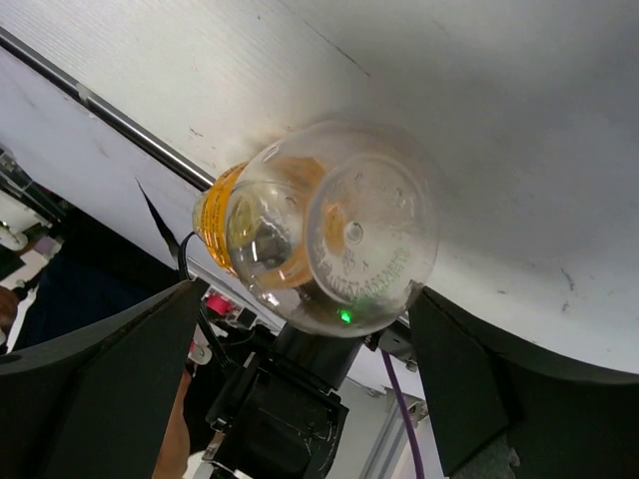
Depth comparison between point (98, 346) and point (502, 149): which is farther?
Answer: Point (502, 149) is more distant.
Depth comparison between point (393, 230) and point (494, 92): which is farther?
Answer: Point (393, 230) is more distant.
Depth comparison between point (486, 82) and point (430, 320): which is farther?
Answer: Point (430, 320) is more distant.
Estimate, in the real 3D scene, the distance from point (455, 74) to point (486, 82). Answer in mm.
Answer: About 8 mm, straight-line.
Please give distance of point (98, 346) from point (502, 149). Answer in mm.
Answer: Approximately 114 mm.
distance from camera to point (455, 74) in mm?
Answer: About 97 mm from the camera.
